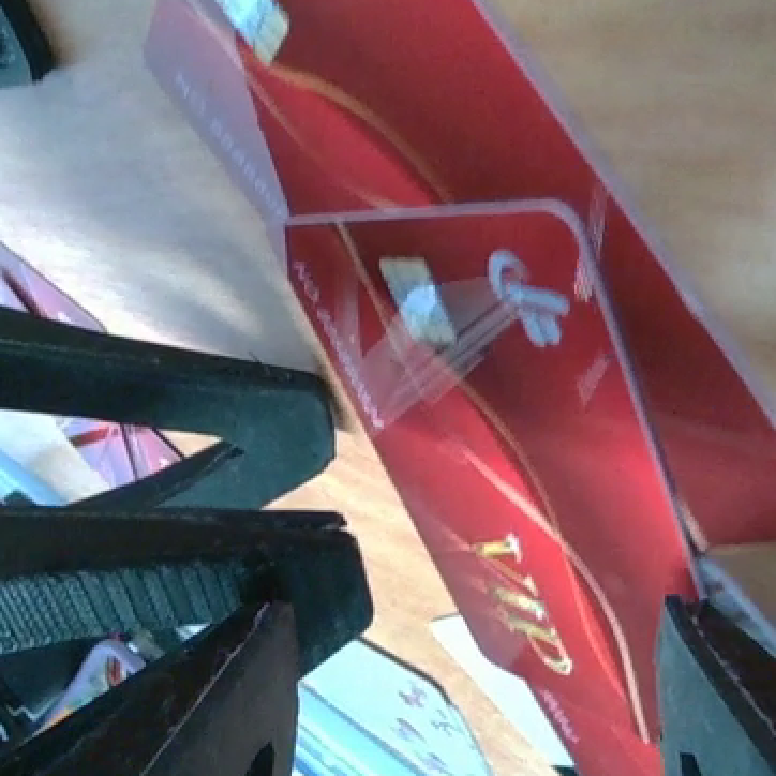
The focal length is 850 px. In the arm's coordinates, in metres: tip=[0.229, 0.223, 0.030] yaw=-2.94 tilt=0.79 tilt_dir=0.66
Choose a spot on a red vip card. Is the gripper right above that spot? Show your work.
Red vip card: pixel (326, 43)
Spot straight below the gripper: (576, 540)
Error right in the image ~ -0.036 m
Error up in the image ~ 0.053 m
Image right, in the arm's axes = (cos(yaw), sin(yaw)) = (cos(-2.94), sin(-2.94)) = (-0.980, -0.200)
Image up, in the arm's axes = (-sin(yaw), cos(yaw)) = (0.200, -0.980)
Move = error right * image right + error up * image up = -0.036 * (-0.980, -0.200) + 0.053 * (0.200, -0.980) = (0.046, -0.045) m
New position = tip + move = (0.229, 0.223) + (0.046, -0.045) = (0.275, 0.178) m
Length of the move = sqrt(0.046**2 + (-0.045)**2) = 0.064 m
Lined up (within 0.02 m)? 0.064 >= 0.02, so no
